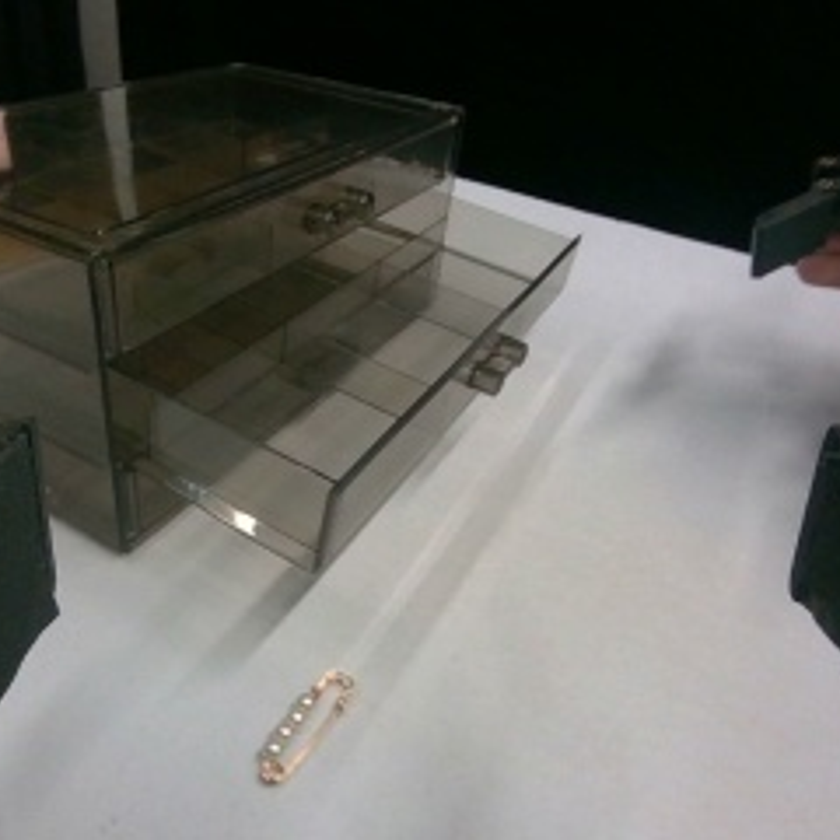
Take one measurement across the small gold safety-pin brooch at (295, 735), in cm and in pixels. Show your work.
Physical size ~ 3.8 cm
Endpoints: (260, 780), (346, 674)
Size in pixels = sqrt((346 - 260)**2 + (780 - 674)**2) = 136 px
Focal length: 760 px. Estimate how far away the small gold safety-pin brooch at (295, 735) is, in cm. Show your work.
Depth = focal length * physical size / size in pixels = 760 * 3.8 / 136 = 21.2 cm
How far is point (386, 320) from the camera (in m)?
0.362
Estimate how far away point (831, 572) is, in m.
0.080
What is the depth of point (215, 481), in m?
0.213
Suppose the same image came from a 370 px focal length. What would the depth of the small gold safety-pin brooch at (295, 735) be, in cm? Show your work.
Depth = focal length * physical size / size in pixels = 370 * 3.8 / 136 = 10.3 cm
